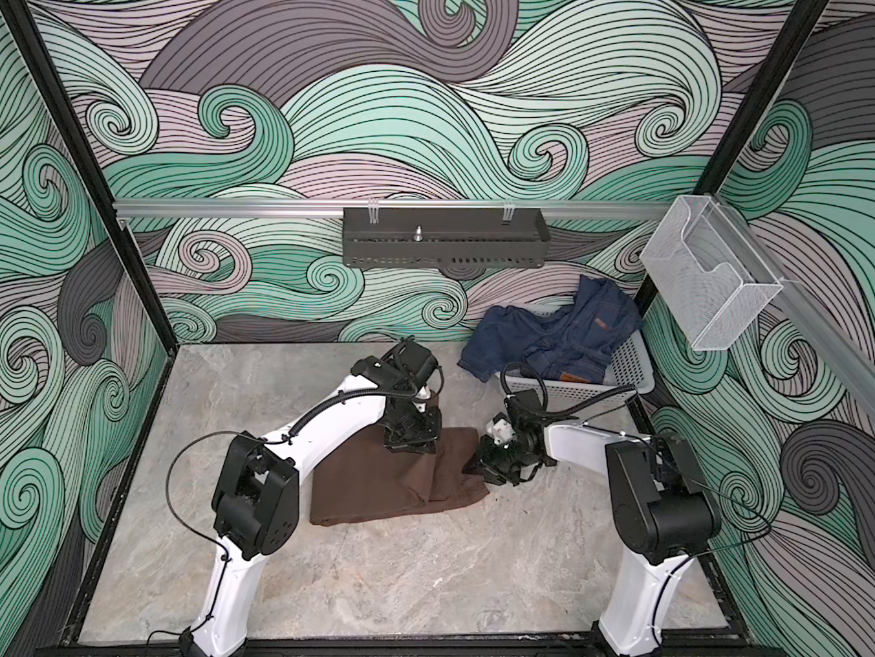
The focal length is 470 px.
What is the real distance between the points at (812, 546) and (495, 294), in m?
0.77
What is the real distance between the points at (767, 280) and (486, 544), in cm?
66.1
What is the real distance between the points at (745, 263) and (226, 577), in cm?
98.8
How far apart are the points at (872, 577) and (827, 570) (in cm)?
6.4
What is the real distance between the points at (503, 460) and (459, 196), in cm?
54.9
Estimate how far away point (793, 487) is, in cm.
77.6
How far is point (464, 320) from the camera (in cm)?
125.2
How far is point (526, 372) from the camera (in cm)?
117.2
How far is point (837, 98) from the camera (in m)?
0.71
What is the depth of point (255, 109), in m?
0.85
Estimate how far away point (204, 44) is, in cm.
78.1
